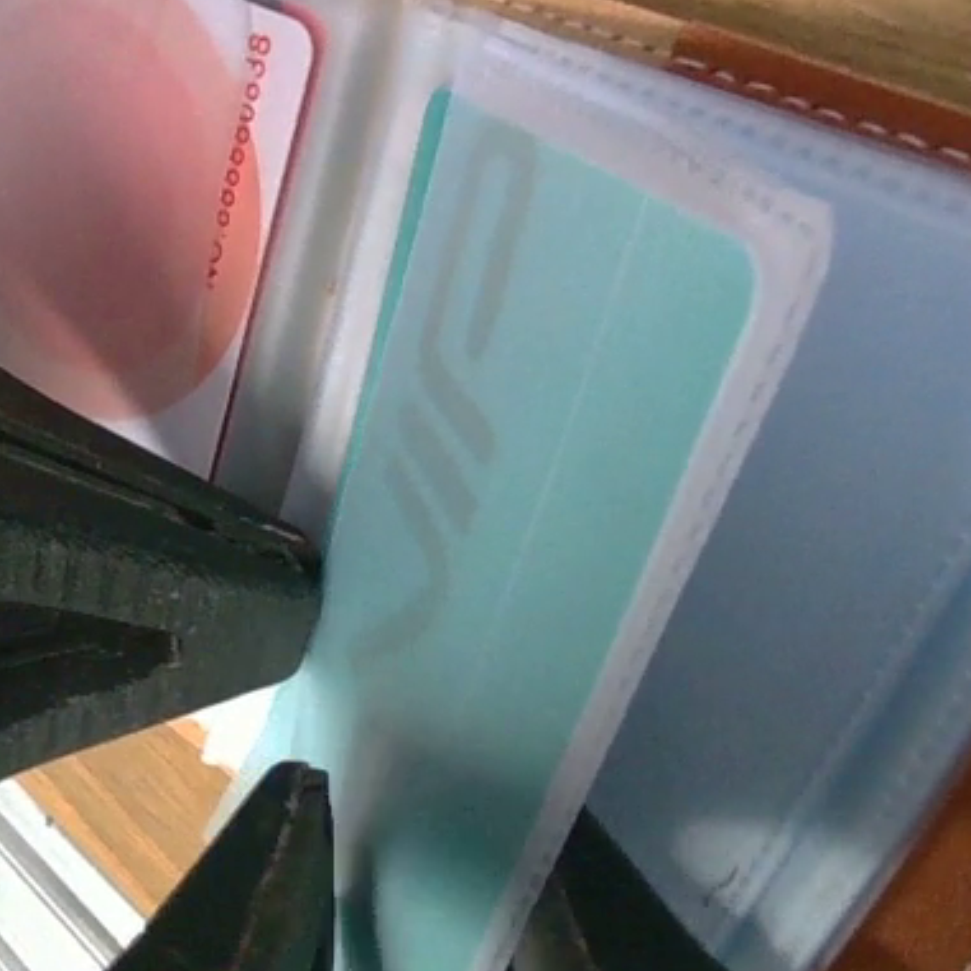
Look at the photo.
### Would the NumPy slice img[:, :img.shape[1] // 2] include the pale VIP credit card at <115, 98>?
a) no
b) yes
b

### Does a tool sliding straight from the teal credit card at <564, 314> to the pale VIP credit card at <115, 98> move toward the image's right edge?
a) no
b) yes
a

### Which is safer from a crop that removes the top part of the photo, the pale VIP credit card at <115, 98> or the teal credit card at <564, 314>?
a) the pale VIP credit card
b) the teal credit card
b

### If a depth cutoff kept only the closer of the pale VIP credit card at <115, 98> and the teal credit card at <564, 314>, would the pale VIP credit card at <115, 98> be kept?
a) no
b) yes
a

